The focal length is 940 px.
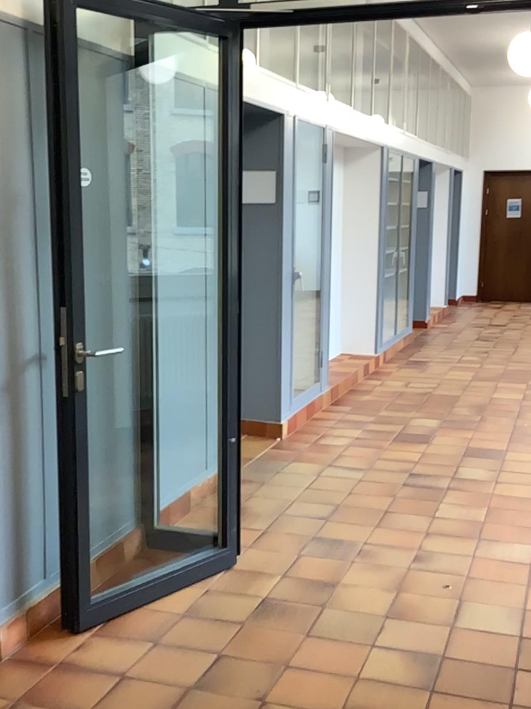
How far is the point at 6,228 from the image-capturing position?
3.19 m

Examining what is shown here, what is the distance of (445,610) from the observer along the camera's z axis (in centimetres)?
366

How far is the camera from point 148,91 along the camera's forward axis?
4086 millimetres

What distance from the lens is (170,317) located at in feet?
14.3

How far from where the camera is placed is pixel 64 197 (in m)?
3.22

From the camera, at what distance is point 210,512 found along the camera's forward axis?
15.2ft

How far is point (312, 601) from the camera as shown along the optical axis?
3.73 metres

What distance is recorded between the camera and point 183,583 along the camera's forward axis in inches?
152

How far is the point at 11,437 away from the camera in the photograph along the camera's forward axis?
3289 millimetres

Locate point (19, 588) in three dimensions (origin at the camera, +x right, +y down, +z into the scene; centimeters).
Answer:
(-89, 84, 338)

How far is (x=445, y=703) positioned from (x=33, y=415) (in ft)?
5.54

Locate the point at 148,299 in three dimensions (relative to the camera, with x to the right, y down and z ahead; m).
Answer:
(-0.52, -0.24, 4.20)

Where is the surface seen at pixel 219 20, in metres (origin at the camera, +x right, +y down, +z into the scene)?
(-0.18, -1.31, 3.70)
